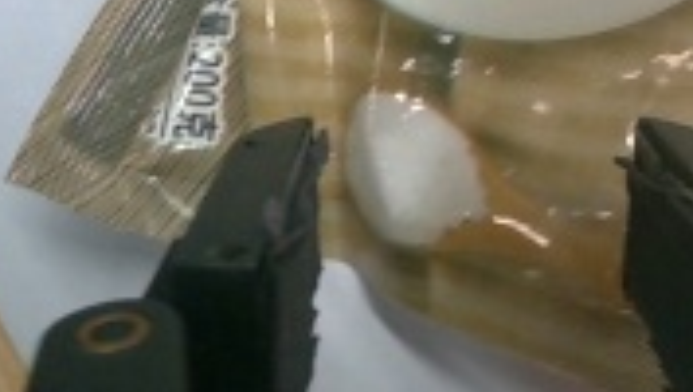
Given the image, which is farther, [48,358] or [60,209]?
[60,209]

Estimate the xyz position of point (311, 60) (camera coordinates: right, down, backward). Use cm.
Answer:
(-0.6, -2.3, -14.5)

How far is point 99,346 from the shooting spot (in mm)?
69

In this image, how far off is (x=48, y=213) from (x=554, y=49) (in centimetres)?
9.4

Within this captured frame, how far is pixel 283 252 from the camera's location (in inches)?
3.12

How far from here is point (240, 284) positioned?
2.87 inches

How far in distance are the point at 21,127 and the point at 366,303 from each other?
0.073m

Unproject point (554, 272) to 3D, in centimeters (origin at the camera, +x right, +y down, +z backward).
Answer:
(3.0, 1.1, -12.2)

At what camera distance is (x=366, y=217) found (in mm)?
140

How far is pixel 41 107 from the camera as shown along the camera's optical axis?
164 mm

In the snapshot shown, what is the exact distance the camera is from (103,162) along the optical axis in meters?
0.148

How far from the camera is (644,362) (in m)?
0.121

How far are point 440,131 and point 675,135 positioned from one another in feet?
0.162

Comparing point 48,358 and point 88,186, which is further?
point 88,186

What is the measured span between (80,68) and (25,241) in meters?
0.032

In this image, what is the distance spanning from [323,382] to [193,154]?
0.043 m

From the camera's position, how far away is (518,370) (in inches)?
5.59

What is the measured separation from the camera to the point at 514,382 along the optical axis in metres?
0.141

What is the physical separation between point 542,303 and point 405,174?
29mm

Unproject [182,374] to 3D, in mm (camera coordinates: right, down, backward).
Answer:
(-12, 13, -66)
